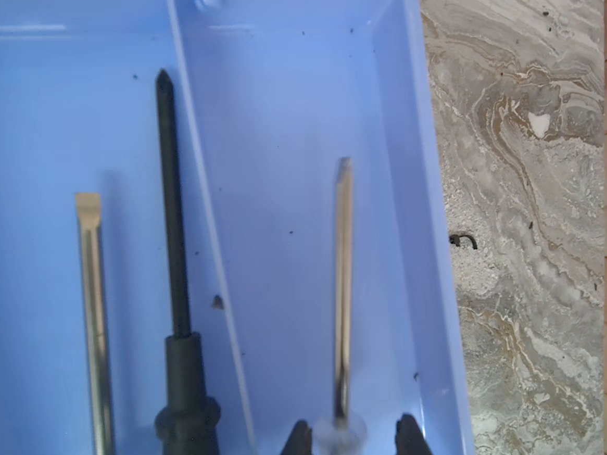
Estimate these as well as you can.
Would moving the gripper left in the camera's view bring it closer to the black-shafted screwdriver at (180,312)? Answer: Yes
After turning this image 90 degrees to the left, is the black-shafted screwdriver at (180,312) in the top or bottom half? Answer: Bottom
